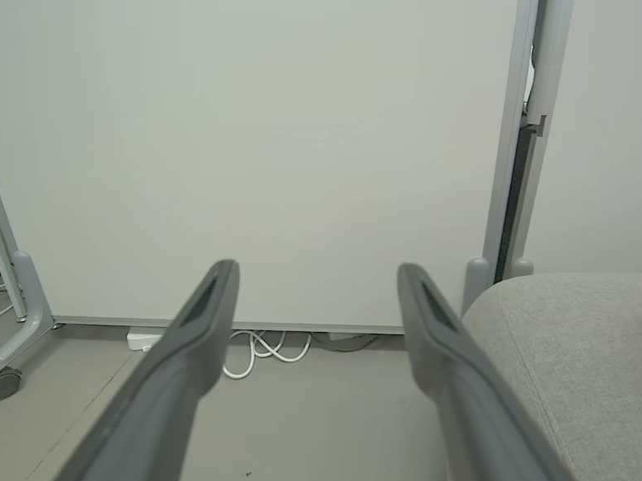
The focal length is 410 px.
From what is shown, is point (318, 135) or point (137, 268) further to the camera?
point (137, 268)

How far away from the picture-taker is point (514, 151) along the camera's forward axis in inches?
26.98

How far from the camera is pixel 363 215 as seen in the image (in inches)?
29.61

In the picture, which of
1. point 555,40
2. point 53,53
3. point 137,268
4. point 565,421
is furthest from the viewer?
point 137,268

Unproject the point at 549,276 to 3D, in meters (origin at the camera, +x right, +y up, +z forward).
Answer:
(0.283, -0.044, 0.494)

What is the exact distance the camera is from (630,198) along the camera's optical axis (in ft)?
2.256

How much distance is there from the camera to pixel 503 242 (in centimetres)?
76.7

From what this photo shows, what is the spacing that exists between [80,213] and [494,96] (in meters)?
0.804

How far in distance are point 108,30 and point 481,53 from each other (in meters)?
0.605

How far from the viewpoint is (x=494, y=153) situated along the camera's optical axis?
0.686m

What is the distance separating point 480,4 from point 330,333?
2.278 ft

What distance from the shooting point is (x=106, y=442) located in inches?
2.36

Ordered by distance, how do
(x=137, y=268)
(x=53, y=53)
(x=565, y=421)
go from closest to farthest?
(x=565, y=421) < (x=53, y=53) < (x=137, y=268)

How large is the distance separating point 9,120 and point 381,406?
2.906 ft

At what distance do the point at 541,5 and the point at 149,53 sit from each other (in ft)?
2.049

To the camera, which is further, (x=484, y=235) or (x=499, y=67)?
(x=484, y=235)

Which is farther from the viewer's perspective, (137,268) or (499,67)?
(137,268)

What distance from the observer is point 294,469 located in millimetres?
634

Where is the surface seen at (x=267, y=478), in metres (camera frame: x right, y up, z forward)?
(-0.085, -0.377, 0.621)

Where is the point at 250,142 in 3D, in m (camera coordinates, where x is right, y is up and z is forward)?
(-0.126, 0.173, 0.720)

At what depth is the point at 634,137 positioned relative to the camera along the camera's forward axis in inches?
25.45

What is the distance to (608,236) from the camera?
72.0 cm

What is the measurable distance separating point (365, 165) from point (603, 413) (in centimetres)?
51.9
